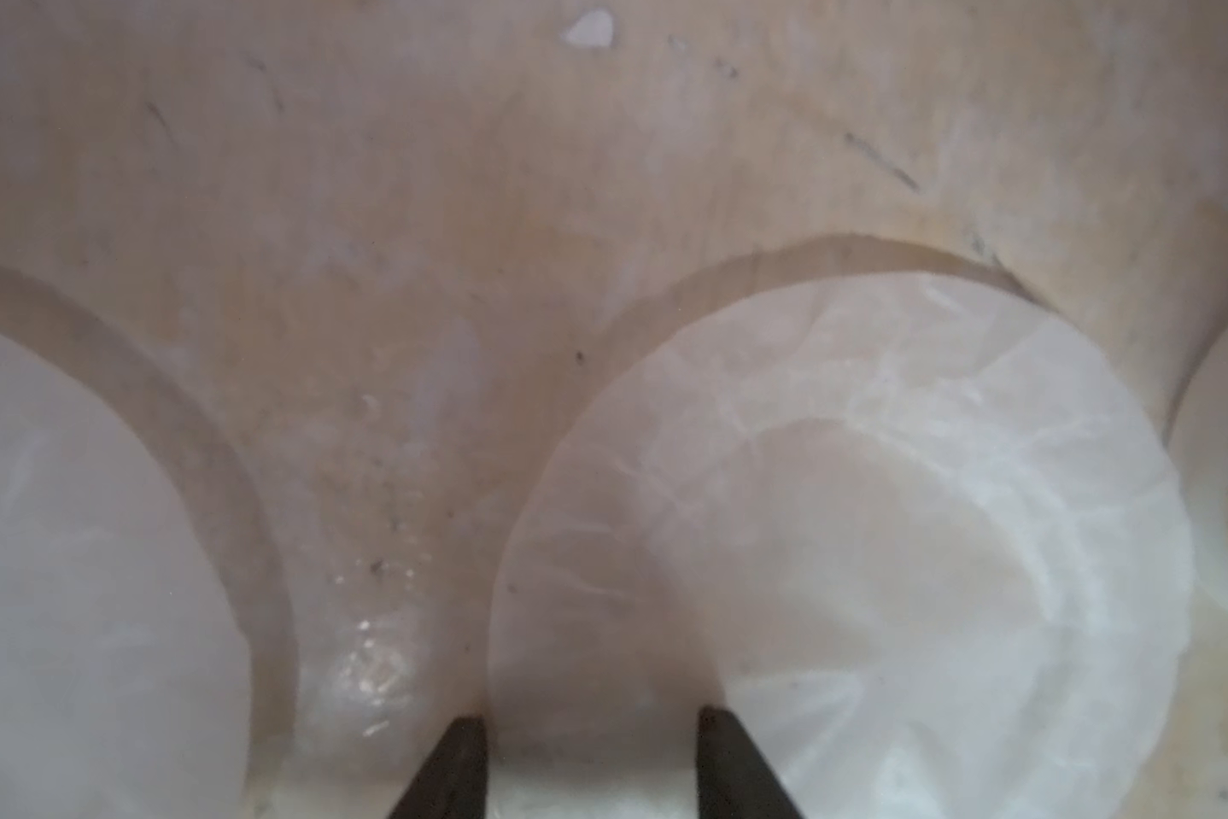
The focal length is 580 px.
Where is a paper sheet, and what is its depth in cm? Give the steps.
Location: (856, 527)
Edge pixels: (494, 604), (1187, 604)
Apparent size = 1187 - 494 = 693 px
Real size ~ 12.1 cm
Distance from the camera = focal length * real size / apparent size = 580 * 12.1 / 693 = 10.1 cm
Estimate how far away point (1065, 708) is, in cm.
10.3
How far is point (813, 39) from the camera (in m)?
0.09
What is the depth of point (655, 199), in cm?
8.7
